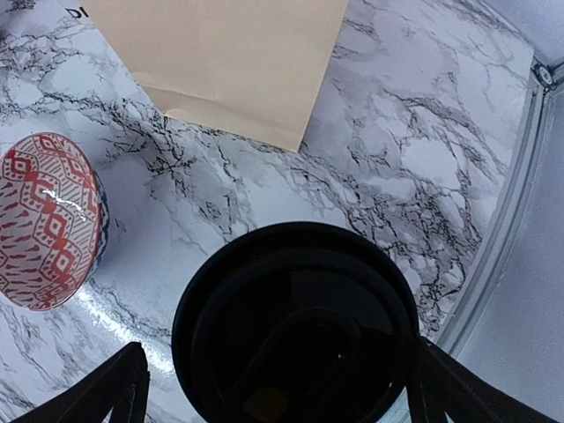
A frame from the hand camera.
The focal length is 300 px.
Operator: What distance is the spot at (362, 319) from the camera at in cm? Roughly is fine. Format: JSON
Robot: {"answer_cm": 9}
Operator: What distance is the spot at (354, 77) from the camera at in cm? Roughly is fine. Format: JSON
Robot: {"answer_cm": 23}
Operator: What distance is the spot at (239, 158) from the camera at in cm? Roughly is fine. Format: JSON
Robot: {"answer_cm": 22}
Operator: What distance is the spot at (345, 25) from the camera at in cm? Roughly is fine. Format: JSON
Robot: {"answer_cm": 24}
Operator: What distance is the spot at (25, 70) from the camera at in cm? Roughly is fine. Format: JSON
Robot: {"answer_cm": 22}
